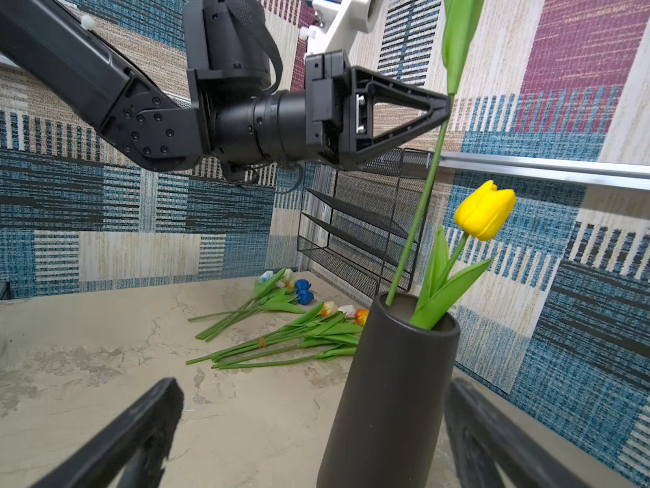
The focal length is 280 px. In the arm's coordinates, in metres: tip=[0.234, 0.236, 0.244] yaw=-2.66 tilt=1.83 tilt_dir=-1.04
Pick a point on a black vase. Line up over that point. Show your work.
Black vase: pixel (380, 448)
Going straight down, the gripper lands: below the picture
Offset right in the picture ≈ 0.079 m
Offset up in the picture ≈ 0.101 m
Picture right, in the arm's axes = (cos(yaw), sin(yaw)) = (cos(-2.66), sin(-2.66)) = (-0.886, -0.463)
Picture up, in the arm's axes = (-sin(yaw), cos(yaw)) = (0.463, -0.886)
Move = offset right × picture right + offset up × picture up = 0.079 × (-0.886, -0.463) + 0.101 × (0.463, -0.886) = (-0.023, -0.126) m
New position = tip + move = (0.234, 0.236) + (-0.023, -0.126) = (0.211, 0.110) m
Distance to move = √((-0.023)² + (-0.126)²) = 0.128 m
Lined up already (within 0.02 m)? 0.128 ≥ 0.02, so no
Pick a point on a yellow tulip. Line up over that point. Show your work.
Yellow tulip: pixel (483, 212)
Going straight down, the gripper lands: below the picture
Offset right in the picture ≈ 0.124 m
Offset up in the picture ≈ 0.128 m
Picture right, in the arm's axes = (cos(yaw), sin(yaw)) = (cos(-2.66), sin(-2.66)) = (-0.886, -0.463)
Picture up, in the arm's axes = (-sin(yaw), cos(yaw)) = (0.463, -0.886)
Move = offset right × picture right + offset up × picture up = 0.124 × (-0.886, -0.463) + 0.128 × (0.463, -0.886) = (-0.051, -0.171) m
New position = tip + move = (0.234, 0.236) + (-0.051, -0.171) = (0.183, 0.065) m
Distance to move = √((-0.051)² + (-0.171)²) = 0.178 m
Lined up already (within 0.02 m)? 0.178 ≥ 0.02, so no
